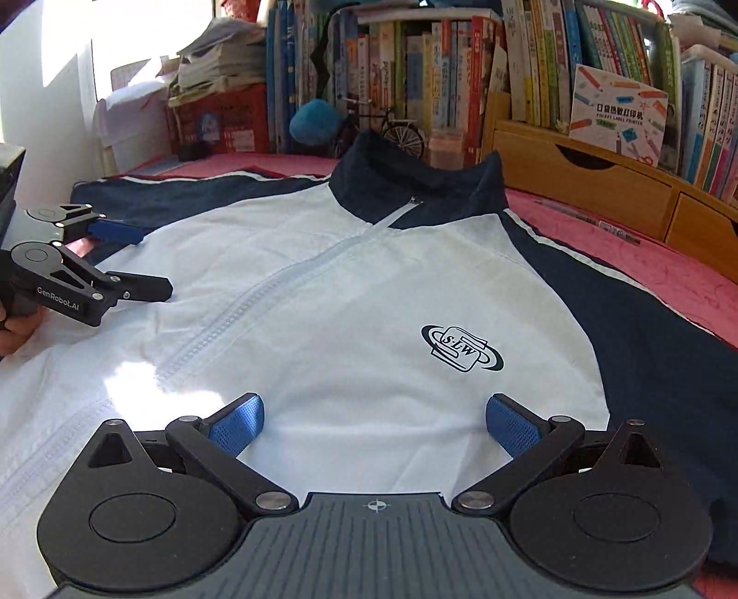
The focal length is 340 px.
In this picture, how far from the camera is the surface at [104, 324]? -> 17.4 centimetres
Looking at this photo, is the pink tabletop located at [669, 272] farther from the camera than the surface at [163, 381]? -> yes
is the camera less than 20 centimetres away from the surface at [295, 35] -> no
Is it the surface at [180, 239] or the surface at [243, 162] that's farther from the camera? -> the surface at [243, 162]
